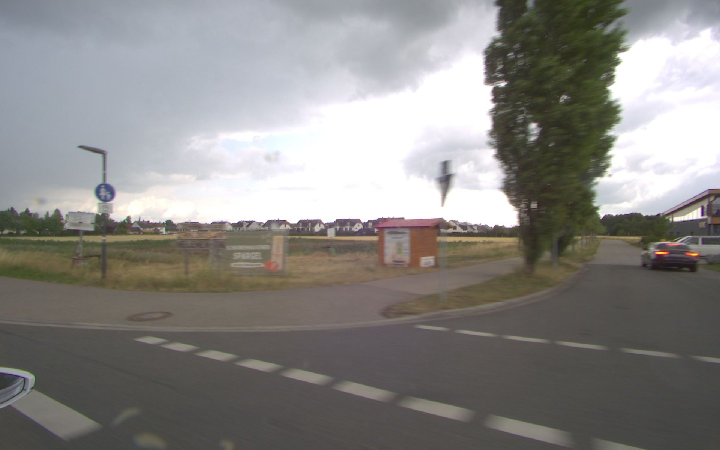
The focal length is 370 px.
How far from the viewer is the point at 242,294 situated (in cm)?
957

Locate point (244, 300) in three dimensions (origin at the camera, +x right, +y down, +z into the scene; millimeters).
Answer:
(-2732, 1561, 8689)

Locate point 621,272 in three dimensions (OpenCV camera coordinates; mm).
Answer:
(12311, 1850, 17349)

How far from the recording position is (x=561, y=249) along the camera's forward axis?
18.4 meters

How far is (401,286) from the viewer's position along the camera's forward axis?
36.8 feet

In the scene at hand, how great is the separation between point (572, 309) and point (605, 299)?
223cm

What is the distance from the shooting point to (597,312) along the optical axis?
812 cm

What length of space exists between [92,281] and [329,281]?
24.5ft

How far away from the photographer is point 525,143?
12023 millimetres

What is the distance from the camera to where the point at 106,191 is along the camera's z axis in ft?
38.2

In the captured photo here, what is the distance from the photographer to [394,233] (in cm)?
1835

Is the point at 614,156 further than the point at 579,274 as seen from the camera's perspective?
Yes

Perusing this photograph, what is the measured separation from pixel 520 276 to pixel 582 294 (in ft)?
7.78

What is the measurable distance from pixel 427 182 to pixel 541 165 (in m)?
5.19

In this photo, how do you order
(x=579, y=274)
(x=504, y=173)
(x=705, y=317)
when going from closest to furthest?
(x=705, y=317) → (x=504, y=173) → (x=579, y=274)

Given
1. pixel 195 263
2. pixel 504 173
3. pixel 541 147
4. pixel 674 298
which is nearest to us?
pixel 674 298

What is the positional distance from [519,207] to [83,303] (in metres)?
12.8

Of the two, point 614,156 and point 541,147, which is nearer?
point 541,147

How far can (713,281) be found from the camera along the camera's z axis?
14.4 meters

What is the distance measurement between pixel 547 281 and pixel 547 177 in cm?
328

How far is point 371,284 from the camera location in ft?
38.5

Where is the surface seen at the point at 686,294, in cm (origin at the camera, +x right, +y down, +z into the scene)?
(942, 174, 1063)

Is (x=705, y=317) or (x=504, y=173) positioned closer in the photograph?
(x=705, y=317)
